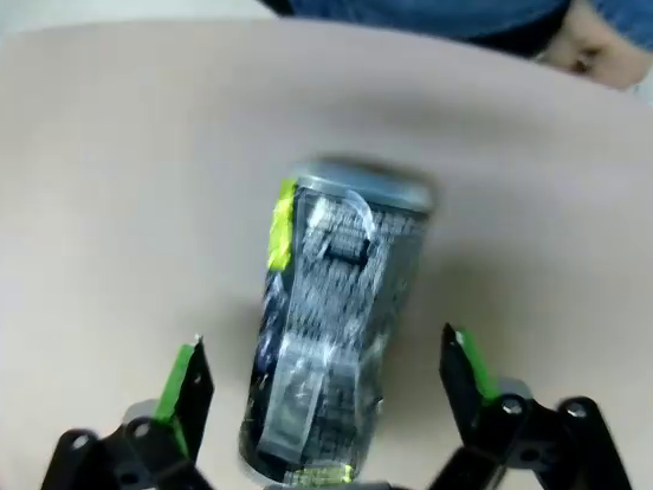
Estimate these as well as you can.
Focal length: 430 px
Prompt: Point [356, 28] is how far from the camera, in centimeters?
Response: 16.4 cm

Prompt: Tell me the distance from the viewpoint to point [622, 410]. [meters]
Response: 0.157 m

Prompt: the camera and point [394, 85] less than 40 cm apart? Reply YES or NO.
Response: YES

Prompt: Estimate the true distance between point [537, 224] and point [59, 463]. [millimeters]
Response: 177 mm

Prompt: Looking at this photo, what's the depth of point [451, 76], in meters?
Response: 0.159 m

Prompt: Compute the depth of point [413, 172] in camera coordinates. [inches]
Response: 6.5 in

